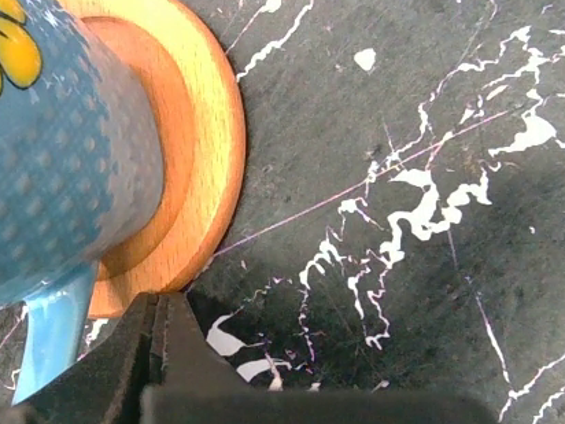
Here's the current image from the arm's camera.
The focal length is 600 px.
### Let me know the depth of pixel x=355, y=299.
13.5 cm

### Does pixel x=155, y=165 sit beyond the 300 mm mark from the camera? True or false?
false

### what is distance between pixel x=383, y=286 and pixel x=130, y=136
6.3 cm

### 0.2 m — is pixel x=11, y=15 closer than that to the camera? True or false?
true

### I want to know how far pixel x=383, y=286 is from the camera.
13.3 cm

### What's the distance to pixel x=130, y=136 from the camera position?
12.4 cm

